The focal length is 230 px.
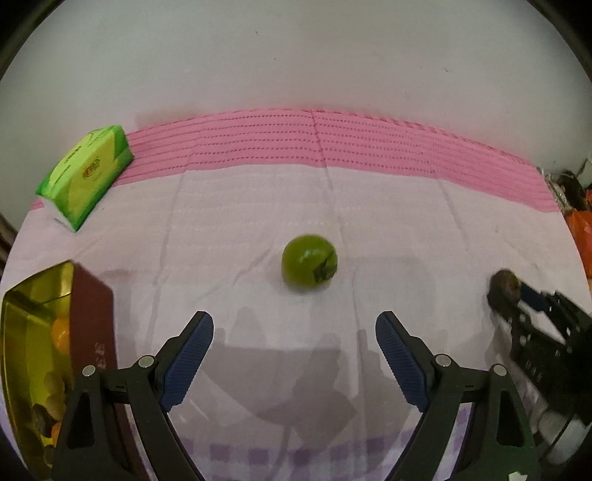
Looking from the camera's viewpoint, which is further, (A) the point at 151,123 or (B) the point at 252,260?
(A) the point at 151,123

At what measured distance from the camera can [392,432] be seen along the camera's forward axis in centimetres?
10.8

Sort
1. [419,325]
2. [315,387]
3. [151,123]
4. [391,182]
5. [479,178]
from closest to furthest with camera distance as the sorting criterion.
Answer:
1. [315,387]
2. [419,325]
3. [391,182]
4. [479,178]
5. [151,123]

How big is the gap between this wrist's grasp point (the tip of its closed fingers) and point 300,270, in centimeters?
2.6

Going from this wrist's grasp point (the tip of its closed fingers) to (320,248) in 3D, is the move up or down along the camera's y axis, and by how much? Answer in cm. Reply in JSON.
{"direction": "up", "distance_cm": 3.7}

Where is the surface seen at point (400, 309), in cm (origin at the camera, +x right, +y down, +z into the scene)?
(8.0, 4.3, 15.5)

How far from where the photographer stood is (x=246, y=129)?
270 mm

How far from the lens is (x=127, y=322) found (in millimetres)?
140

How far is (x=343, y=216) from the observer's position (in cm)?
19.8

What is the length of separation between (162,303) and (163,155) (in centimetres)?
20.4

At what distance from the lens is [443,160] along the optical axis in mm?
263

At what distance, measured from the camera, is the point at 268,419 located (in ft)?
0.374

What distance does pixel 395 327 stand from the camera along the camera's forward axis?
91mm

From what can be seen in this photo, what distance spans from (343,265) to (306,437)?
0.419ft

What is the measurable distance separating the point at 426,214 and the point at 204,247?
0.704 ft

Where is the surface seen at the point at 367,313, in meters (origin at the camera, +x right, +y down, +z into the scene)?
(0.053, 0.044, 0.153)

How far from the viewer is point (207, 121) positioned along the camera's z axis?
28.4 cm

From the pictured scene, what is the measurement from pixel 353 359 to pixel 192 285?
0.418ft

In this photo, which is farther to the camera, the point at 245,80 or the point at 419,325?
the point at 245,80

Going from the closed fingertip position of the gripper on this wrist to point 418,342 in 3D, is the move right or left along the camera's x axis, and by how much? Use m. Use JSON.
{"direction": "right", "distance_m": 0.051}

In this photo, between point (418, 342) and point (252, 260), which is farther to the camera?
point (252, 260)

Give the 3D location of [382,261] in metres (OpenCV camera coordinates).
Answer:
(0.072, 0.007, 0.176)

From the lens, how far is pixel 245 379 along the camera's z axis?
12.8 centimetres

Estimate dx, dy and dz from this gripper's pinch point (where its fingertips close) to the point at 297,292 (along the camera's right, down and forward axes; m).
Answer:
(0.003, -0.006, 0.030)

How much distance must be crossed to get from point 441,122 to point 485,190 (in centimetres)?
15.8

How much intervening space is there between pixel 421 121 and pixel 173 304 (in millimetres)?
442

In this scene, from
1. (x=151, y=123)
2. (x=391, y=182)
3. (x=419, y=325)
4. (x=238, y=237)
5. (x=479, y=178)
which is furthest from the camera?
(x=151, y=123)
